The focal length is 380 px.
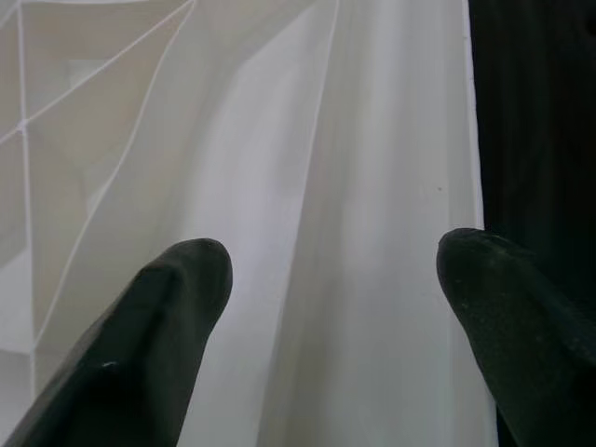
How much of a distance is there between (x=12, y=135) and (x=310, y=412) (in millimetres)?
156

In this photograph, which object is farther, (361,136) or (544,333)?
(361,136)

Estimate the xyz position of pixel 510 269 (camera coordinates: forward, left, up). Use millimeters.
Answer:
(73, -39, -9)

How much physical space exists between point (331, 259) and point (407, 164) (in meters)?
0.058

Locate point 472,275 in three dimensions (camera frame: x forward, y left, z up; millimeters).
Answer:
(85, -38, -12)

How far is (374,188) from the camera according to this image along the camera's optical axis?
6.69 inches

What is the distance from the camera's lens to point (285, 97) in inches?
7.95

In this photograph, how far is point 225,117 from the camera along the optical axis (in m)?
0.192

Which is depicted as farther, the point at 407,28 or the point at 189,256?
the point at 407,28

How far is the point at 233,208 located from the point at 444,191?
91 mm

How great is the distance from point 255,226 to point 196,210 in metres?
0.030

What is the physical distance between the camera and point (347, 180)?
17.5cm

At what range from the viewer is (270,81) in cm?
20.7

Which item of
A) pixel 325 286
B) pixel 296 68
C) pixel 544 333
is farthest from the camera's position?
pixel 296 68

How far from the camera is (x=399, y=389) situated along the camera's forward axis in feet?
0.419

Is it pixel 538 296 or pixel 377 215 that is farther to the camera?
pixel 377 215

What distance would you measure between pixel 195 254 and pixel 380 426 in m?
0.085

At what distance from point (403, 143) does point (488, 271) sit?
0.109 metres

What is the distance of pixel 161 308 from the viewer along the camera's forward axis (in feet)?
0.208

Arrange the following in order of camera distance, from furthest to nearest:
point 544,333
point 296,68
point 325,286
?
point 296,68
point 325,286
point 544,333

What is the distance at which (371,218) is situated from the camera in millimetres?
162

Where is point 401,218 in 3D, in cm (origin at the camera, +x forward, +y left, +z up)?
(16.0, -4.1, 0.1)

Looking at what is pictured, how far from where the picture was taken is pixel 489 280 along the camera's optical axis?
0.079 meters
